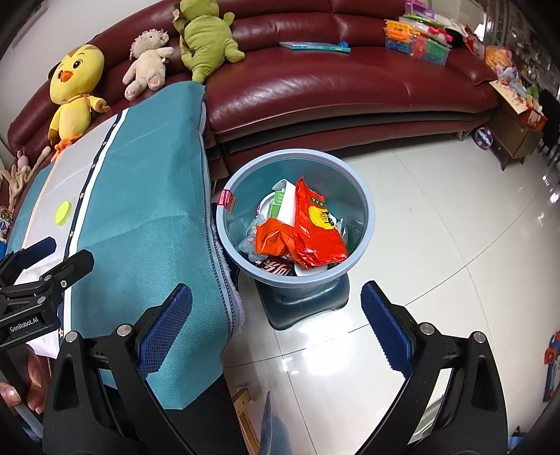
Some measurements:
Using depth, how far is the crumpled orange wrapper near x=273, y=240 from the red sofa near x=350, y=91?
A) 2.788 m
B) 1.652 m
C) 0.580 m
D) 0.978 m
C)
Using depth, how far is the blue bin near x=364, y=224 from pixel x=189, y=225?
A) 0.147 m
B) 0.241 m
B)
Using depth, how far is the orange-red snack bag near x=317, y=228 from the green-and-white carton near x=277, y=203?
A) 0.052 m
B) 0.088 m
B)
Using depth, how far is pixel x=300, y=207 from pixel x=257, y=143?
A) 0.805 m
B) 0.113 m
C) 0.218 m
D) 0.419 m
D)
Using depth, how far is pixel x=342, y=319 from pixel x=293, y=305?
A) 0.510 m
B) 0.322 m
C) 0.203 m
C)
Using depth, how far is pixel x=367, y=298 from pixel x=187, y=147?
A) 0.634 m
B) 0.334 m
B)
Tell me how far into the scene the crumpled orange wrapper near x=273, y=240 sits, measured from the camera.
A) 0.160 m
B) 0.283 m
C) 0.091 m
D) 0.499 m
B)
From where this photo was taken, how far away is the orange-red snack bag near x=317, y=228?
A) 0.052 m
B) 0.331 m
C) 0.179 m
D) 0.097 m
B)
